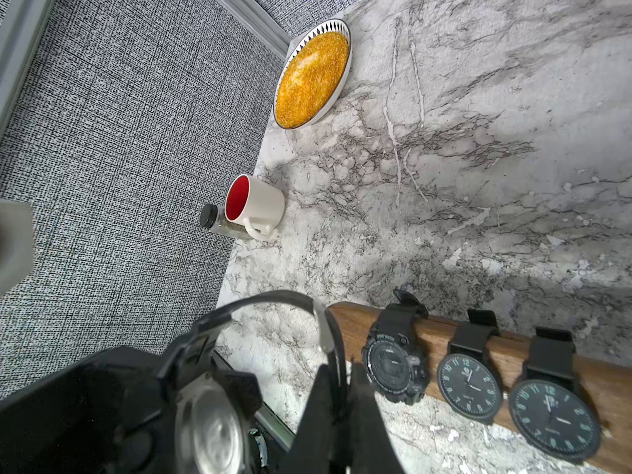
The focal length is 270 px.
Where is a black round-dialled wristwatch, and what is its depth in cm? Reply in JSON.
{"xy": [468, 377], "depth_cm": 17.9}
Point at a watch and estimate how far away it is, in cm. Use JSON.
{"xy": [553, 415], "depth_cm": 15.0}
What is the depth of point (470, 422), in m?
0.248
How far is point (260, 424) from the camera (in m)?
0.421
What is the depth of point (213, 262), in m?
0.675
